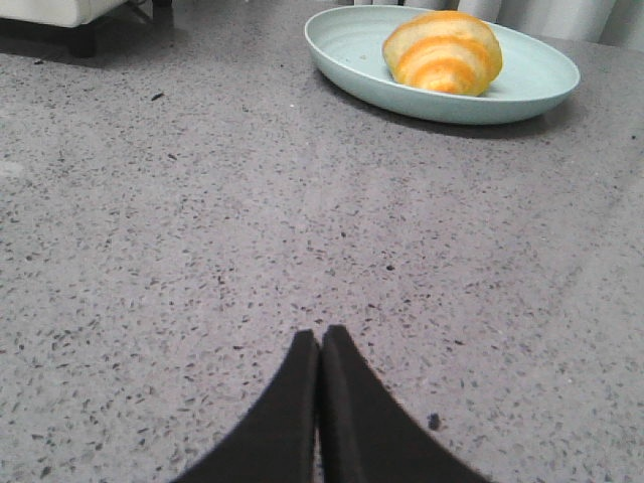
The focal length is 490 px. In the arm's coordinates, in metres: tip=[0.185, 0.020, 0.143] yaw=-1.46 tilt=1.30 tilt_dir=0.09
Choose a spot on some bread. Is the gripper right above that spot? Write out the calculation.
Bread: pixel (446, 50)
Going straight down, the gripper lands at: (319, 453)
Gap right in the picture ≈ 0.082 m
Gap up in the picture ≈ 0.249 m
Picture right, in the arm's axes = (cos(yaw), sin(yaw)) = (cos(-1.46), sin(-1.46)) = (0.111, -0.994)
Picture up, in the arm's axes = (-sin(yaw), cos(yaw)) = (0.994, 0.111)
Move = gap right * picture right + gap up * picture up = 0.082 * (0.111, -0.994) + 0.249 * (0.994, 0.111) = (0.257, -0.054) m
New position = tip + move = (0.185, 0.020) + (0.257, -0.054) = (0.442, -0.034) m
Distance to move = sqrt(0.257^2 + (-0.054)^2) = 0.263 m
Lined up (within 0.02 m)? 0.263 >= 0.02, so no
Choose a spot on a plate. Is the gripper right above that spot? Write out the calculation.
Plate: pixel (537, 77)
Going straight down, the gripper lands at: (319, 453)
Gap right in the picture ≈ 0.173 m
Gap up in the picture ≈ 0.304 m
Picture right, in the arm's axes = (cos(yaw), sin(yaw)) = (cos(-1.46), sin(-1.46)) = (0.111, -0.994)
Picture up, in the arm's axes = (-sin(yaw), cos(yaw)) = (0.994, 0.111)
Move = gap right * picture right + gap up * picture up = 0.173 * (0.111, -0.994) + 0.304 * (0.994, 0.111) = (0.321, -0.138) m
New position = tip + move = (0.185, 0.020) + (0.321, -0.138) = (0.506, -0.118) m
Distance to move = sqrt(0.321^2 + (-0.138)^2) = 0.349 m
Lined up (within 0.02 m)? 0.349 >= 0.02, so no
